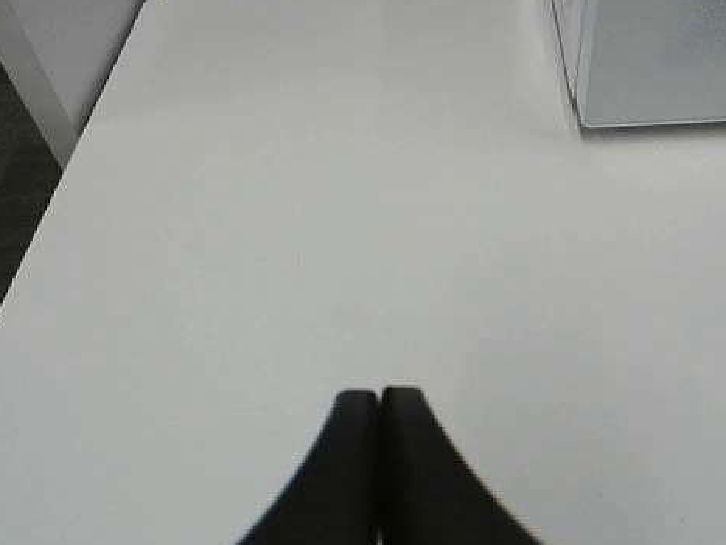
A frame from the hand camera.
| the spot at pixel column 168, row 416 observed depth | 42 cm |
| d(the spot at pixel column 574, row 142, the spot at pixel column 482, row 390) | 21 cm |
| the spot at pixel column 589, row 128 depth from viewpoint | 53 cm |
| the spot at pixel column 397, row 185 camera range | 52 cm |
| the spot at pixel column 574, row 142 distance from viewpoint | 52 cm |
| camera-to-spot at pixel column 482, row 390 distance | 41 cm |
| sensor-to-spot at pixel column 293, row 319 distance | 45 cm |
